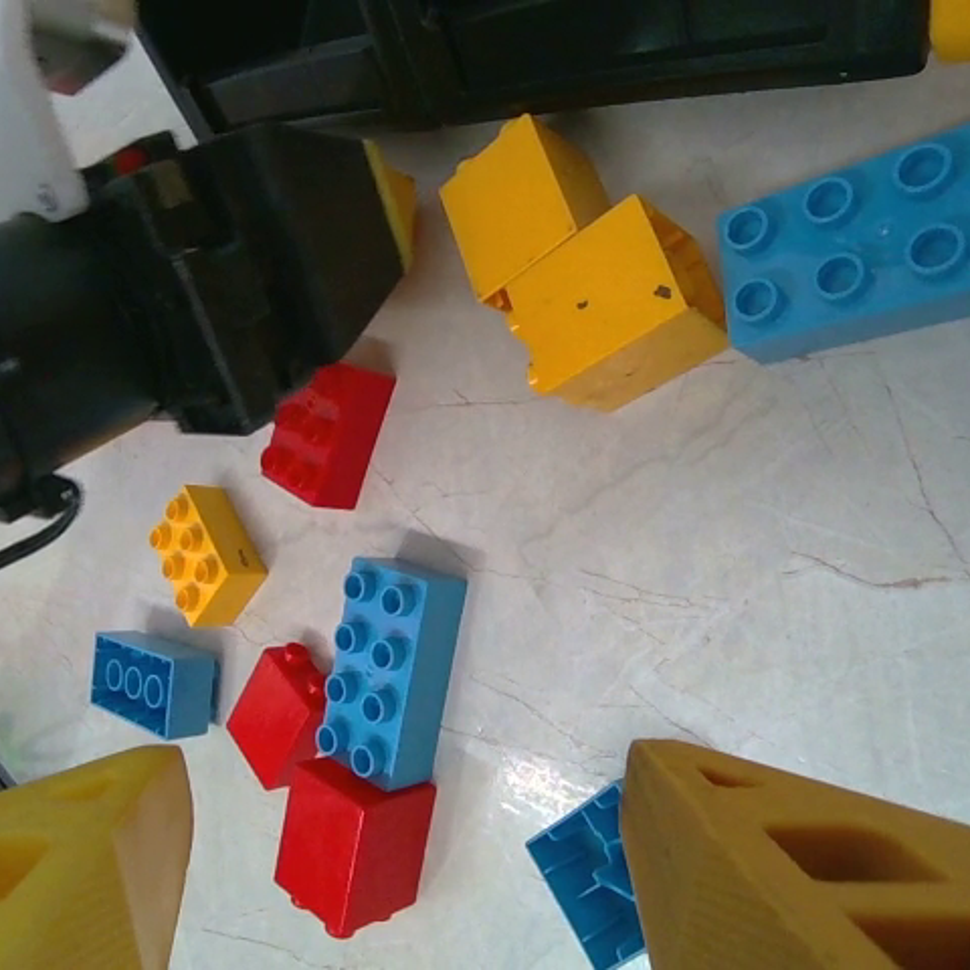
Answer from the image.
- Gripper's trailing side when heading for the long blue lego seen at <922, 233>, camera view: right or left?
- left
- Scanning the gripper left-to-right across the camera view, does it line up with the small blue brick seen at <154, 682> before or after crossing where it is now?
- before
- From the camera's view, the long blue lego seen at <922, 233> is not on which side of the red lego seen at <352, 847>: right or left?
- left
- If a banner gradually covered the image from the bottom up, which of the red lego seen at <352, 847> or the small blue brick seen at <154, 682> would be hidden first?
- the red lego
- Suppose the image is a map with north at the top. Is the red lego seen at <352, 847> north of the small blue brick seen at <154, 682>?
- no
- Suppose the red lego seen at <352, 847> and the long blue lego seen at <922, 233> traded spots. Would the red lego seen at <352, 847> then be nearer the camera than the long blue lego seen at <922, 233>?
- yes
